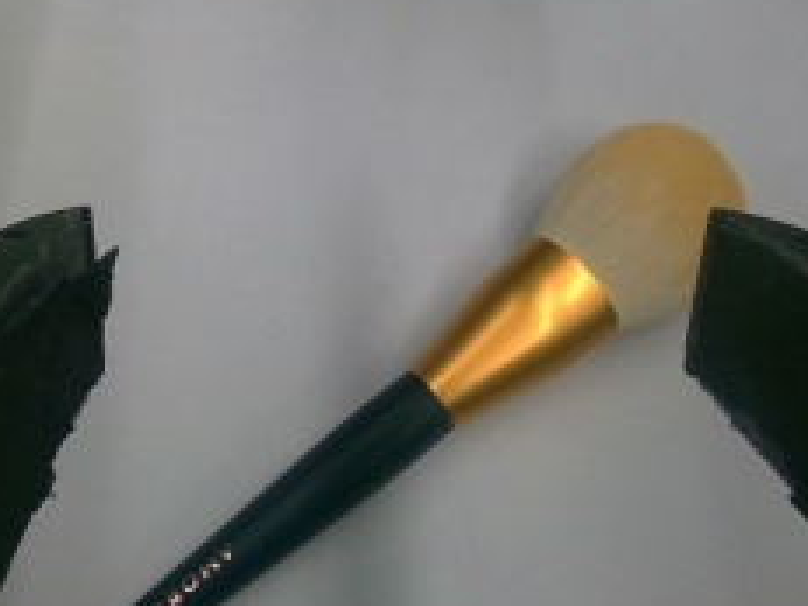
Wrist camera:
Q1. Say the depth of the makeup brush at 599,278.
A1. Approximately 17.6 centimetres.

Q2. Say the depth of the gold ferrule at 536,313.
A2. Approximately 17.6 centimetres.

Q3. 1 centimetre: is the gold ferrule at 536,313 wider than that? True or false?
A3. True.

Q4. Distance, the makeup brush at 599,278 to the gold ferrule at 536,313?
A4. Approximately 1.7 centimetres.

